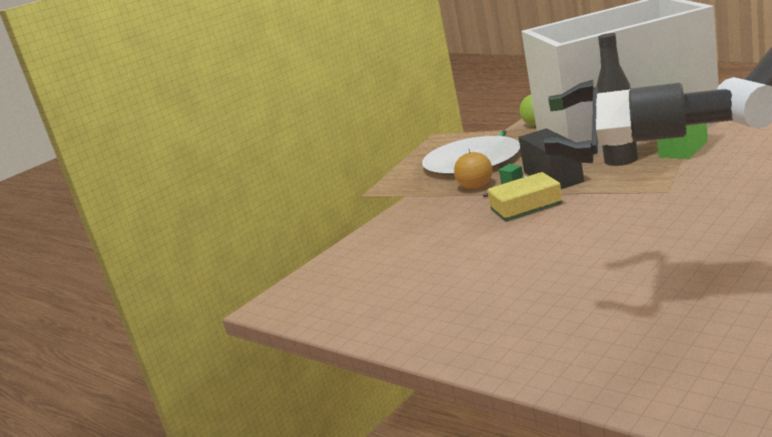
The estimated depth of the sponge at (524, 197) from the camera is 1.34 m.
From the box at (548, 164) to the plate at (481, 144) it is 0.32 m.
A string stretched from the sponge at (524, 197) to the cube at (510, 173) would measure 0.14 m.
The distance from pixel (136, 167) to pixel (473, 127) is 2.78 m.
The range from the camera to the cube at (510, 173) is 1.47 m.
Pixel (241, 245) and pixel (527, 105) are 0.67 m apart.
